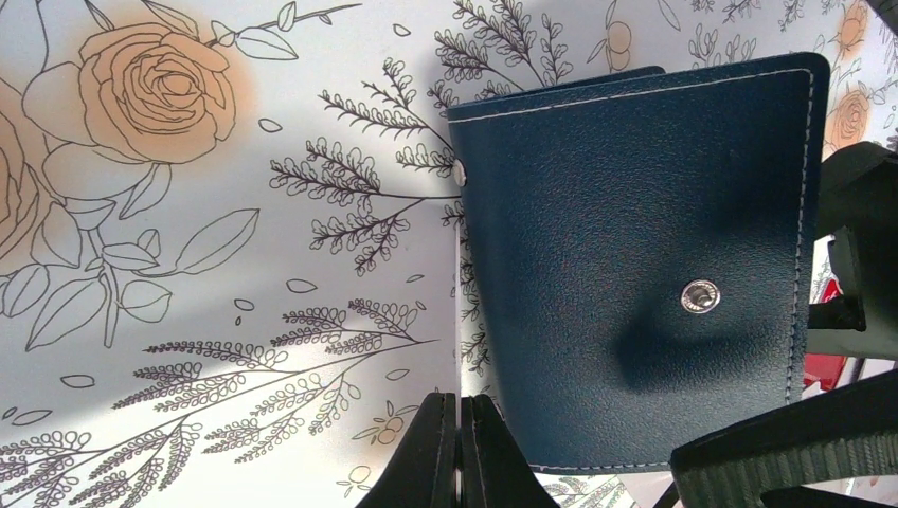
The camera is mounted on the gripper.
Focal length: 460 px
### Should the robot shift its gripper right or left to make more space between the gripper and the round metal snap stud at [700, 298]?
left

### The card holder at [644, 171] must be brought in line with the gripper. Does it move left or right in the image?
left

### If someone slid the card holder at [644, 171] over to the round metal snap stud at [700, 298], would it travel up or down in the frame?
down

